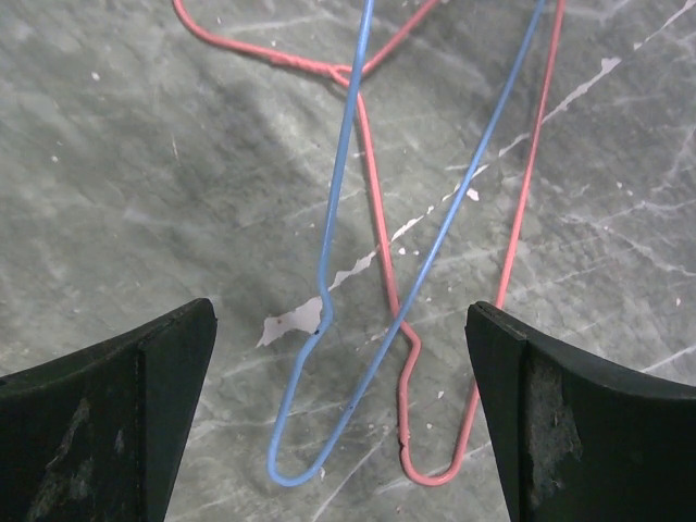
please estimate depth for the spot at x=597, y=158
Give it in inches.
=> 11.6 in
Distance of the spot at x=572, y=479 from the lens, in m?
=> 0.080 m
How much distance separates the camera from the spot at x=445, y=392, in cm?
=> 23.6 cm
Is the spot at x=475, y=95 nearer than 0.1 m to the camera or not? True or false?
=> False
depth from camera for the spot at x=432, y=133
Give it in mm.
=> 256 mm
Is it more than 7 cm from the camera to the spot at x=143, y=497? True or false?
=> True
